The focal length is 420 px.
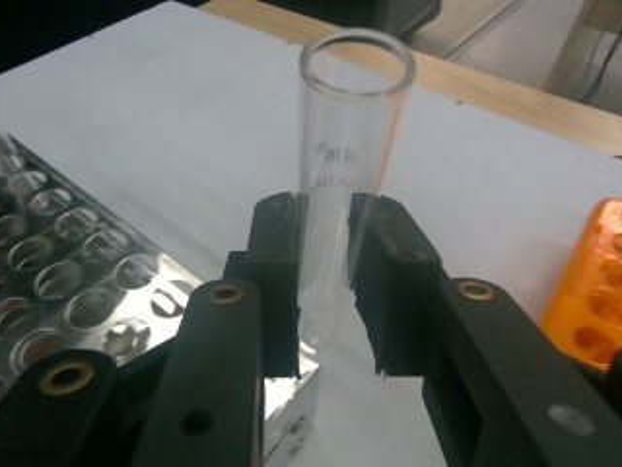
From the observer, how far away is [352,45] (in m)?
0.071

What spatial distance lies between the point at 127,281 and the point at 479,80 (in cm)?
42.2

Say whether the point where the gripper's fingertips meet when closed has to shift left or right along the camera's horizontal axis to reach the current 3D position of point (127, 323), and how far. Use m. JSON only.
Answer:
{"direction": "left", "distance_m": 0.077}

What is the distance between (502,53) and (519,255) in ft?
6.351

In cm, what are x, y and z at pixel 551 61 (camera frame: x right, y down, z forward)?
(102.6, -73.7, 183.9)

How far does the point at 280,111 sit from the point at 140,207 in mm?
154

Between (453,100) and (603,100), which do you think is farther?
(603,100)

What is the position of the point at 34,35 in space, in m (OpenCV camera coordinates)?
(-0.381, -0.271, 0.560)

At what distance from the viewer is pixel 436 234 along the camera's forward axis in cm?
29.1

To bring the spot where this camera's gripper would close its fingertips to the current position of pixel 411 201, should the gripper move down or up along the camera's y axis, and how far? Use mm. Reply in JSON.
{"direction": "up", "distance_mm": 32}

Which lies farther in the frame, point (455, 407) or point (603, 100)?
point (603, 100)

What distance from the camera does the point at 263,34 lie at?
481 millimetres

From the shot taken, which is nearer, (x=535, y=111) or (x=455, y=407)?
(x=455, y=407)

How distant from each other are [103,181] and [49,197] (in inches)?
4.70

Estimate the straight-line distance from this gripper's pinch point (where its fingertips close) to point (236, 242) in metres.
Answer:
0.181

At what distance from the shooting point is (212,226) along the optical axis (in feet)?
0.961

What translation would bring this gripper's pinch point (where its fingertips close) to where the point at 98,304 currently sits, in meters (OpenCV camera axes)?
(-0.091, 0.020, 0.056)

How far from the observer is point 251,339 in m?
0.063

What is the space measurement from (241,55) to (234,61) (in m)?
0.014

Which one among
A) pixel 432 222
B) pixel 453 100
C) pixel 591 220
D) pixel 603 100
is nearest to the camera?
pixel 591 220

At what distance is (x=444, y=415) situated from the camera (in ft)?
0.247

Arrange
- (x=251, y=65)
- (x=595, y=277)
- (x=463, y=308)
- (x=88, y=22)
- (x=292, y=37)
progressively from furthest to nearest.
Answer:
(x=88, y=22), (x=292, y=37), (x=251, y=65), (x=595, y=277), (x=463, y=308)

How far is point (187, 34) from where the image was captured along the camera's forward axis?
0.480 metres

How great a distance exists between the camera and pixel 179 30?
487mm

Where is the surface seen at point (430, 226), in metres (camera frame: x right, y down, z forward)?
(0.082, -0.005, 0.295)

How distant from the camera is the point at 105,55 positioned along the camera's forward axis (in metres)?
0.448

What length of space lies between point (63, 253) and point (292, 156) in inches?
7.79
